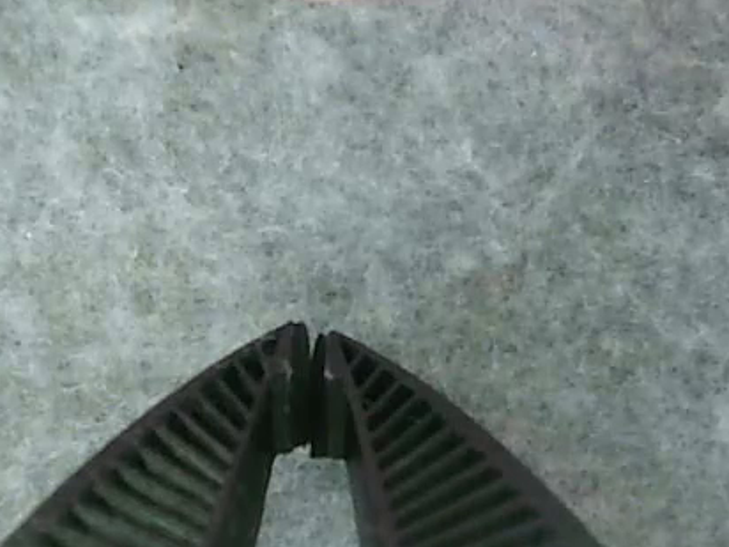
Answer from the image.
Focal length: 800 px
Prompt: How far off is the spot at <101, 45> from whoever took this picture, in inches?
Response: 5.6

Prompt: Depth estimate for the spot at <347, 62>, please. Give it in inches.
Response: 5.6

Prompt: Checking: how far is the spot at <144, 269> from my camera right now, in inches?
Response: 5.5

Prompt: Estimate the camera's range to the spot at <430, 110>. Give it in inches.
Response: 5.6

